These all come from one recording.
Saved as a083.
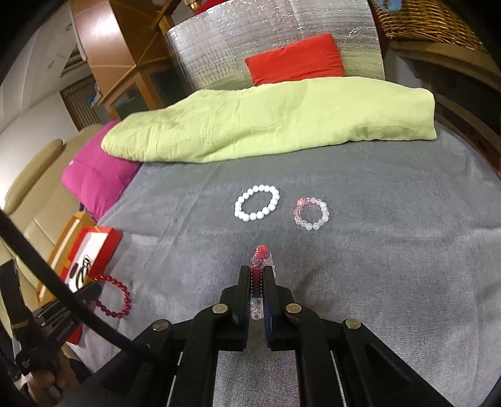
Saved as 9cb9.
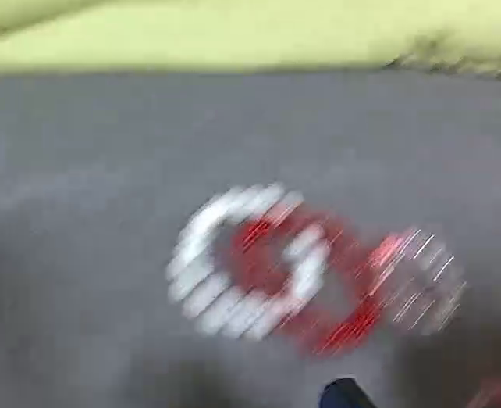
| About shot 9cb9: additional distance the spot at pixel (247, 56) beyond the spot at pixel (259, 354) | 11.6 cm |
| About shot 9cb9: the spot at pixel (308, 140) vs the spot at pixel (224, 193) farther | The spot at pixel (308, 140) |
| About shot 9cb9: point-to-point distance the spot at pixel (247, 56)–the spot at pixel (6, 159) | 15.7 cm |
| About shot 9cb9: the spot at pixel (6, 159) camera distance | 21.2 cm |
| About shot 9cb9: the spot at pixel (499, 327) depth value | 20.4 cm |
